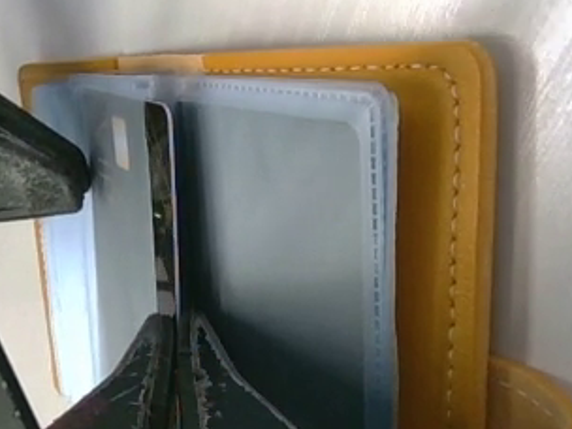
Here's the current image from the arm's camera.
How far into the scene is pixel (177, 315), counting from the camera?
Approx. 5.7 inches

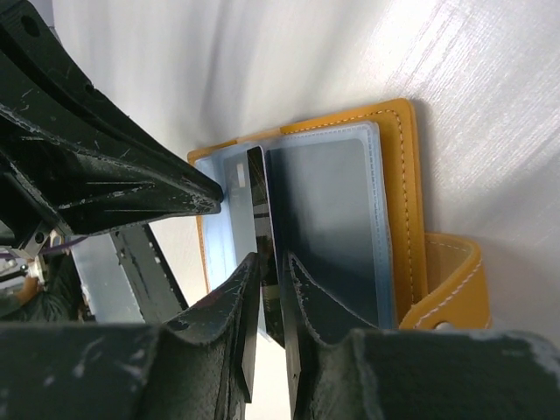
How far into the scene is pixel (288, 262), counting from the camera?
Approx. 5.0 inches

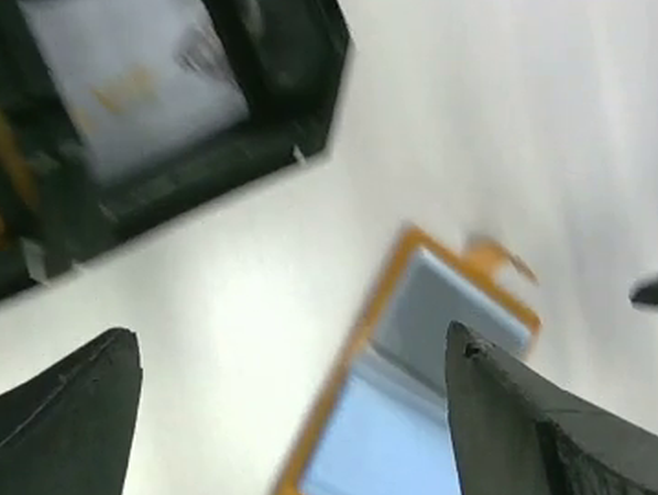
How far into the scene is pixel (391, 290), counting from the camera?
Approx. 14.6 inches

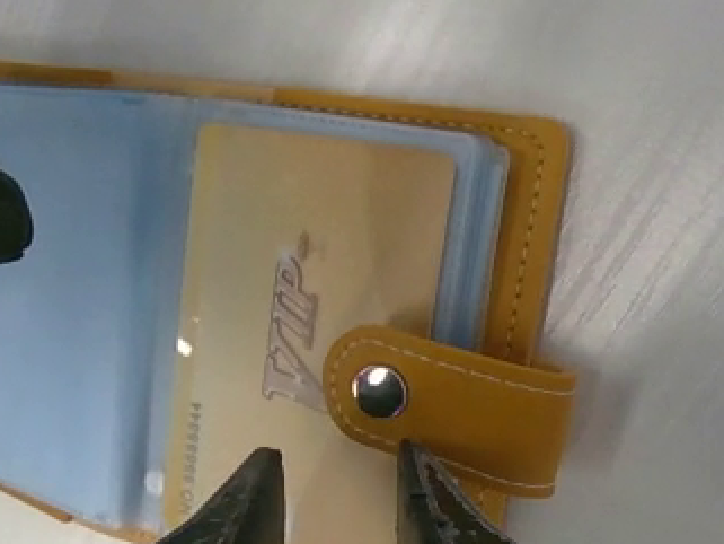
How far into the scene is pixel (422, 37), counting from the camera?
Approx. 6.5 inches

